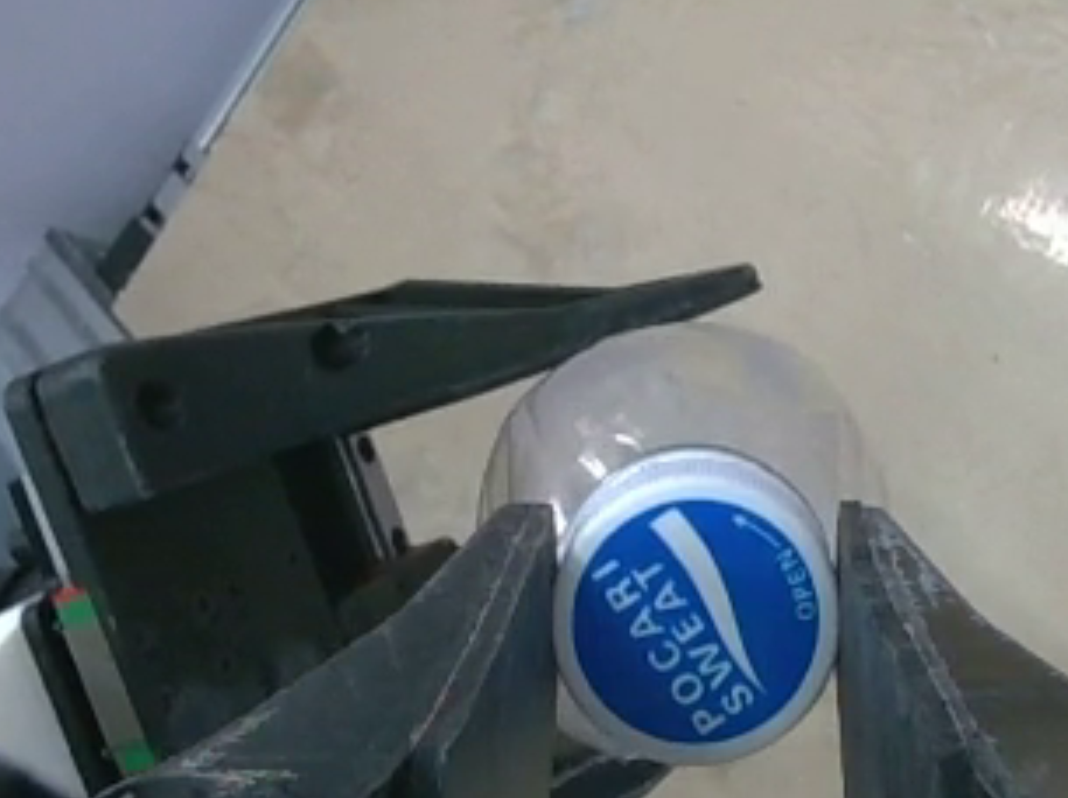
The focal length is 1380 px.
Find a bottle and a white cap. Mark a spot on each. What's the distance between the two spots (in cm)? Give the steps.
Bottle: pixel (691, 453), depth ~ 13.9 cm
White cap: pixel (698, 614), depth ~ 13.5 cm
Gap across the image ~ 1.6 cm
Depth gap = 13.9 - 13.5 = 0.4 cm
Distance = sqrt(gap across the image**2 + depth gap**2) = sqrt(1.6**2 + 0.4**2) = 1.6 cm
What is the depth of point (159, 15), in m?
0.688
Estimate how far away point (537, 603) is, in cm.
12.5
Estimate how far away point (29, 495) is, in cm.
19.9
